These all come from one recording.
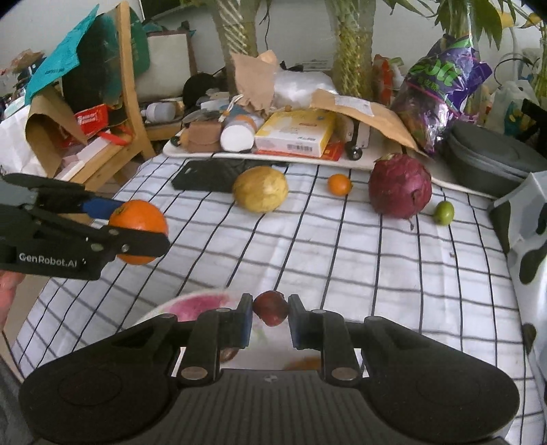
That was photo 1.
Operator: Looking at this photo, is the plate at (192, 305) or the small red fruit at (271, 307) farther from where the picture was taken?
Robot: The plate.
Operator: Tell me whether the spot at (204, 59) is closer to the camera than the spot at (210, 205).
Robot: No.
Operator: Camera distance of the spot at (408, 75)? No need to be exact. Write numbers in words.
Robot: Thirty-one centimetres.
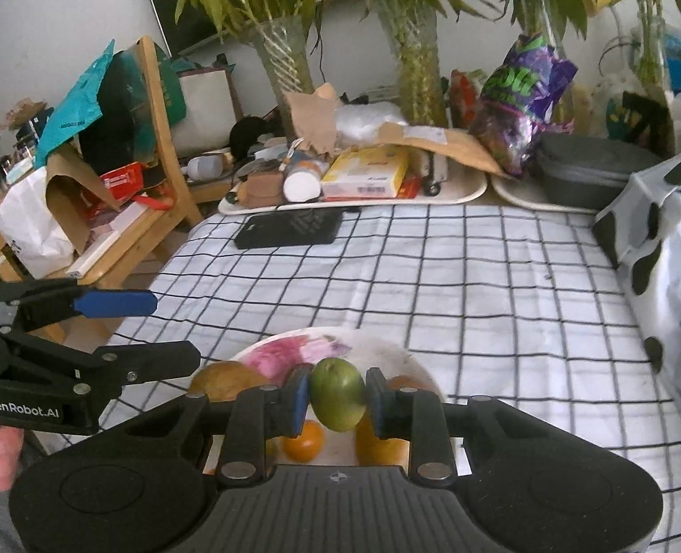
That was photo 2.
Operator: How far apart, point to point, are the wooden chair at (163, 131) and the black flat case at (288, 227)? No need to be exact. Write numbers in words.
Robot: Sixty-two centimetres.
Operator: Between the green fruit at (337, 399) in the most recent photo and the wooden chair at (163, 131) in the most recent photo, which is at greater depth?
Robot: The wooden chair.
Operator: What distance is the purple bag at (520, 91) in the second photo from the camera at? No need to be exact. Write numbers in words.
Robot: Thirty-five centimetres.
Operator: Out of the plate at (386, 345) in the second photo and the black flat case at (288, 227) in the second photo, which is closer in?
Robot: The plate.
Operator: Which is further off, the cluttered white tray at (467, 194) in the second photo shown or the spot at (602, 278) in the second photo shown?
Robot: The cluttered white tray at (467, 194) in the second photo shown.
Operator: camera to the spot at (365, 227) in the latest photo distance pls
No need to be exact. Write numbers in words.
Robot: Forty-two centimetres.
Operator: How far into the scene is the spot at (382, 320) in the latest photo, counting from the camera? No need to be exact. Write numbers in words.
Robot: Thirty centimetres.
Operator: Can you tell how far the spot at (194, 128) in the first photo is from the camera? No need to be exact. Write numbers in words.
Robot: Thirty-eight centimetres.
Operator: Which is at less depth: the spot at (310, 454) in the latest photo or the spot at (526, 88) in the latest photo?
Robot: The spot at (310, 454) in the latest photo.
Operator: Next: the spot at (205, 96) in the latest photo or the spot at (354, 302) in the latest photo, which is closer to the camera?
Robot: The spot at (354, 302) in the latest photo.
